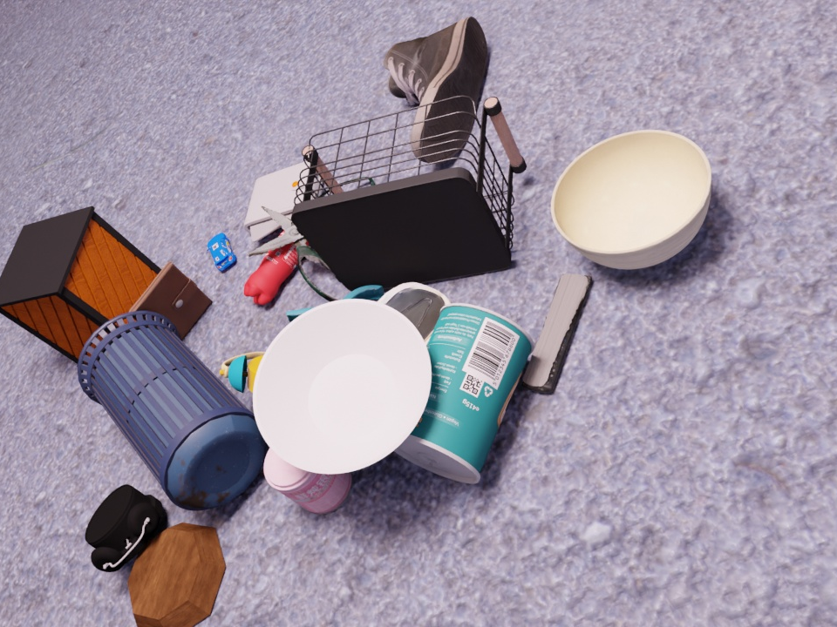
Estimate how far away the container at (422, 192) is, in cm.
90.6
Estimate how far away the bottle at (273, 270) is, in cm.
105.9
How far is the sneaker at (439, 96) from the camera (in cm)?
105.2
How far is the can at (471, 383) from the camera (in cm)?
77.6
